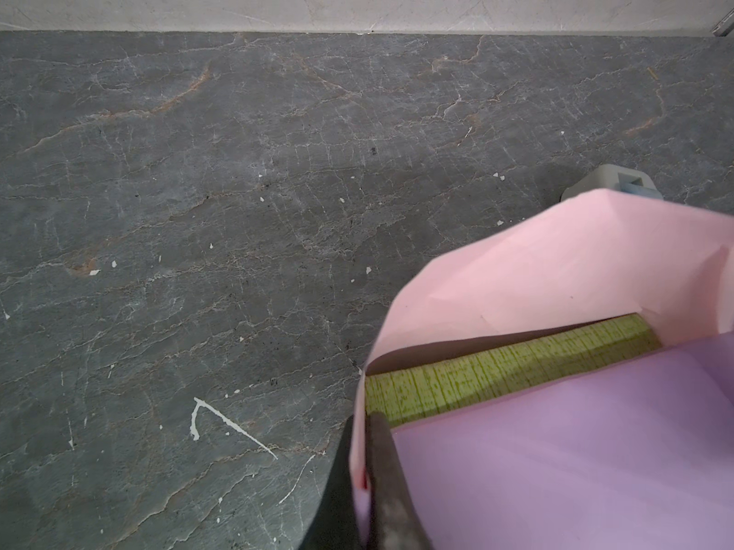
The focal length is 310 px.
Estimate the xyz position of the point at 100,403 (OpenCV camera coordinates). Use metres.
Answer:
(-0.181, 0.081, 0.212)

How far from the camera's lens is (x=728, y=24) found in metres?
0.468

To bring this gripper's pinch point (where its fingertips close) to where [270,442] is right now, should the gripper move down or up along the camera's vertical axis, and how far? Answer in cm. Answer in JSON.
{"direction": "down", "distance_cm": 6.0}

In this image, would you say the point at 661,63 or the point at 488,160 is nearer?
the point at 488,160

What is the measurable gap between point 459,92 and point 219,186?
0.925 ft

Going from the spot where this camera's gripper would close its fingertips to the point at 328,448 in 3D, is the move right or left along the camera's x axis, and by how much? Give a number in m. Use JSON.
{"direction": "left", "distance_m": 0.026}

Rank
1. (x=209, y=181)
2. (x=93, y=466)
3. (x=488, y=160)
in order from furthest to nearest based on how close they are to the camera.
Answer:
1. (x=488, y=160)
2. (x=209, y=181)
3. (x=93, y=466)

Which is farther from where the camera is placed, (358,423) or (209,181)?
(209,181)

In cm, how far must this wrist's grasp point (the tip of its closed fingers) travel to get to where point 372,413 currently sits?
1.0

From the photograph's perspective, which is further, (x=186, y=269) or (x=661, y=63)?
(x=661, y=63)

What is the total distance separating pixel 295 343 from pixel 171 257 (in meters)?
0.122

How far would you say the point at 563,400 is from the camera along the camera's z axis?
0.358 feet

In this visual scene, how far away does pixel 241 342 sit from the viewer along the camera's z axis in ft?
0.771

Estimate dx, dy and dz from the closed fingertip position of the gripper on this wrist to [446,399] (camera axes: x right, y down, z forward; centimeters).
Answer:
(2.9, -0.6, 1.3)

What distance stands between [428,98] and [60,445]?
418 millimetres

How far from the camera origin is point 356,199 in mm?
287

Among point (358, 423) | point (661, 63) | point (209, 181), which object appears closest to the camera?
point (358, 423)

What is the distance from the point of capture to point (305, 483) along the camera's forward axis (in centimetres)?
21.0

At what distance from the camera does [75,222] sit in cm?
25.2

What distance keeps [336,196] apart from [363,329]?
119mm

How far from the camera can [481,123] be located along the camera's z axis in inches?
13.30

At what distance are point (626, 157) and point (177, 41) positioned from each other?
0.521 meters

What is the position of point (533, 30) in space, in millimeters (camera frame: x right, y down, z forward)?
(238, -326, 423)

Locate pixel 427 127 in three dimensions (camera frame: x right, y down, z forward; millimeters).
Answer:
(66, -150, 327)

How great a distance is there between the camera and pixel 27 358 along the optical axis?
0.711 feet

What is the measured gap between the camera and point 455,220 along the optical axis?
291 millimetres

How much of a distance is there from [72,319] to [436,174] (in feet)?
1.060
